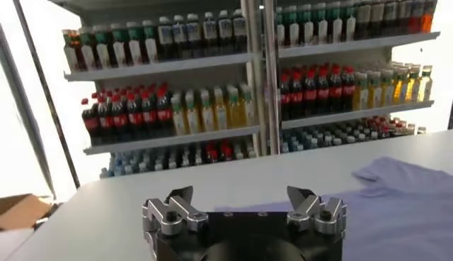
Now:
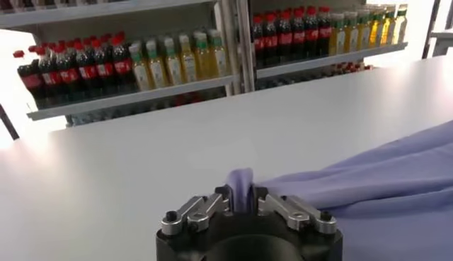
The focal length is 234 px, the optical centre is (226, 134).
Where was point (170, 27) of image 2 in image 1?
[207, 78]
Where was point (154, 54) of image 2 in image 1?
[191, 105]
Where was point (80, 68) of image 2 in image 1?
[129, 114]
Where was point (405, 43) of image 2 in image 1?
[432, 101]
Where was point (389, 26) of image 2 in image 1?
[414, 85]
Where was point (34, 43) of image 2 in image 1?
[95, 89]
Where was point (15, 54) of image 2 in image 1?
[82, 102]
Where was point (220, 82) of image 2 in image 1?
[248, 131]
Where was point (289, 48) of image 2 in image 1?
[314, 103]
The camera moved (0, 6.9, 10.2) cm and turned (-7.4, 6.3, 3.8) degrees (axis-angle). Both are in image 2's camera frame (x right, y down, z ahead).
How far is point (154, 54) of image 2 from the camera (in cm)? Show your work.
Same point in image 1: (191, 105)
Lens distortion: small
Without the rotation = (191, 105) rotated by (7.4, -6.3, -3.8) degrees = (160, 76)
Shift in y = 76 - 54 = 22 px
Pixels from centre = 76 - 134 = -58 px
Depth = (focal length · move down - pixels from centre · move ahead) / shift = (234 · 6.9 - (-58) · 10.2) / 22 = (1614.6 - (-591.6)) / 22 = 2206.2 / 22 = 100.3 cm
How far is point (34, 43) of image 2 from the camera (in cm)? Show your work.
Same point in image 1: (95, 89)
Lens distortion: small
Without the rotation = (95, 89) rotated by (7.4, -6.3, -3.8) degrees = (49, 63)
Shift in y = 63 - 43 = 20 px
Pixels from centre = 63 - 134 = -71 px
Depth = (focal length · move down - pixels from centre · move ahead) / shift = (234 · 6.9 - (-71) · 10.2) / 20 = (1614.6 - (-724.2)) / 20 = 2338.8 / 20 = 116.9 cm
